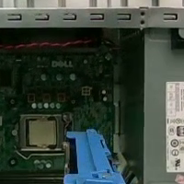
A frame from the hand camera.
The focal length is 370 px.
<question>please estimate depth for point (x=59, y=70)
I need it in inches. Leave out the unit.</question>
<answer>17.5</answer>
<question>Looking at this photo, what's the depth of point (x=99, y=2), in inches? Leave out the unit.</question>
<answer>18.0</answer>
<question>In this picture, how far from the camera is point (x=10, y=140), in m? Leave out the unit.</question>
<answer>0.446</answer>
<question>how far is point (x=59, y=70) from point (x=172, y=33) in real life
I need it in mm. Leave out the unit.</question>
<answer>177</answer>
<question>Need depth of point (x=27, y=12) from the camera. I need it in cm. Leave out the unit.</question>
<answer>28.6</answer>
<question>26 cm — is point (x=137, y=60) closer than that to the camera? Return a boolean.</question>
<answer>false</answer>
